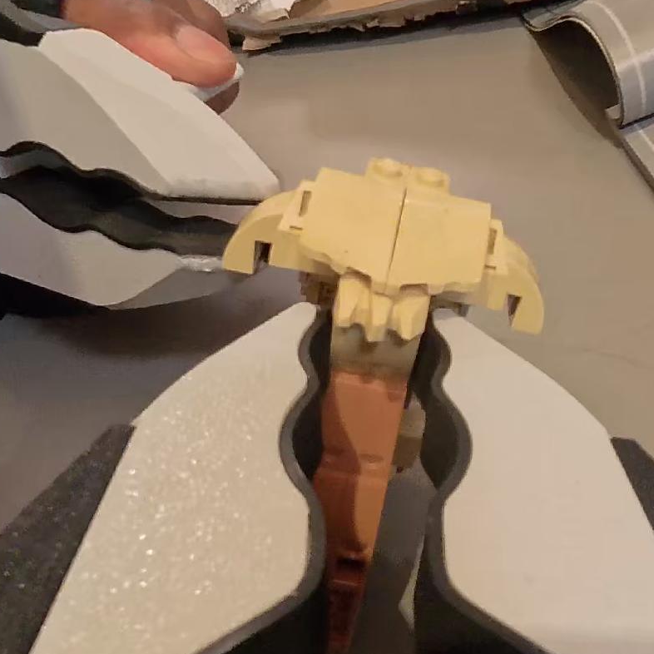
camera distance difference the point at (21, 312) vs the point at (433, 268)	9.0 cm
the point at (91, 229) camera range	16.7 cm
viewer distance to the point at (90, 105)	14.7 cm
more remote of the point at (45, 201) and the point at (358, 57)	the point at (358, 57)
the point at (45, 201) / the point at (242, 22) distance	25.2 cm
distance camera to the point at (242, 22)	38.7 cm
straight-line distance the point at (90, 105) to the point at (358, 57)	23.7 cm
